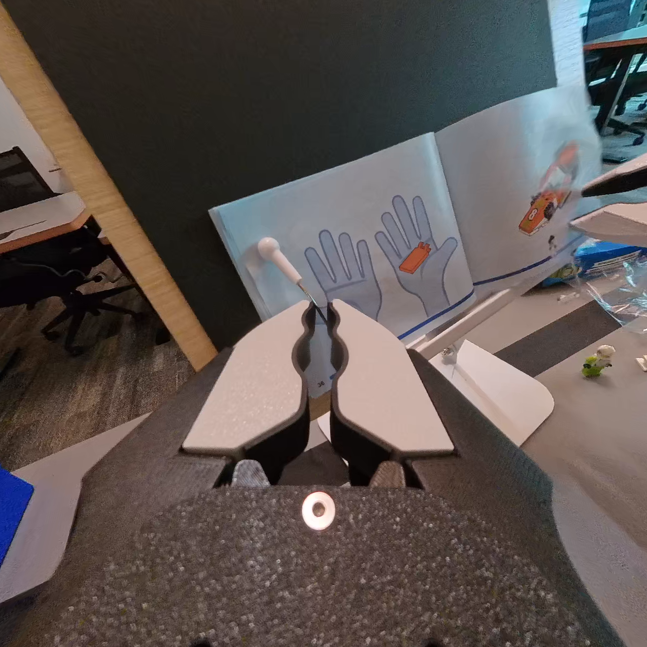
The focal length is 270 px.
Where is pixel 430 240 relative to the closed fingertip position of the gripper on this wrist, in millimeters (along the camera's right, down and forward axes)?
(63, -39, 12)

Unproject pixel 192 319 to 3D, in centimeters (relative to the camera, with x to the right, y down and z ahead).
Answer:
(-5.3, -0.2, 11.0)

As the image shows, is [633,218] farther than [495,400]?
No

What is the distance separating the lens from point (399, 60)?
0.437 ft

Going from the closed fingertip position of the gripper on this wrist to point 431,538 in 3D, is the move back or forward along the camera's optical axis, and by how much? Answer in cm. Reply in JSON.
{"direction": "back", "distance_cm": 9.8}

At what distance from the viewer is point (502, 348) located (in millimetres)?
353

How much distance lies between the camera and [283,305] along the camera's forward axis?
12.8cm

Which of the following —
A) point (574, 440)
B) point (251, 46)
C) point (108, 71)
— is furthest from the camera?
point (574, 440)

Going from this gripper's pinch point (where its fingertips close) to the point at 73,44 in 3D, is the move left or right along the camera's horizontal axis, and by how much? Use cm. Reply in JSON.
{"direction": "left", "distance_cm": 7.5}

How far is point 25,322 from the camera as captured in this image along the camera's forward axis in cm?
213.1

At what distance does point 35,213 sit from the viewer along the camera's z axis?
4.355 ft

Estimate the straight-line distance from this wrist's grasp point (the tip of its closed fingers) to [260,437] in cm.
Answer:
8.8

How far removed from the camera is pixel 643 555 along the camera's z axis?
0.664 feet

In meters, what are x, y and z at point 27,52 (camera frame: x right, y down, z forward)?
(-0.086, -0.079, 0.079)

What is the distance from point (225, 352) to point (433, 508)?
0.072m

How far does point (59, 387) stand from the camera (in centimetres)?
153.2

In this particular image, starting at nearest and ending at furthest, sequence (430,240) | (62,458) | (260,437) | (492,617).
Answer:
1. (492,617)
2. (260,437)
3. (430,240)
4. (62,458)

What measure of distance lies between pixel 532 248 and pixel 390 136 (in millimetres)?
117

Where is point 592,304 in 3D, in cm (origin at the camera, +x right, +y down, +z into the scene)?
(37.5, -2.7, 37.8)

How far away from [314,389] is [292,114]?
0.424 feet

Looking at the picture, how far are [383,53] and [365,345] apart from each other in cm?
14.1

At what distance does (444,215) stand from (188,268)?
0.460ft

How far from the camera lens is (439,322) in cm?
16.4

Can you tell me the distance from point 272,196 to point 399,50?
0.325ft

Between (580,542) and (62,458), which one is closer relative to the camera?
(580,542)

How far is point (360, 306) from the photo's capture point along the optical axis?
0.472 ft
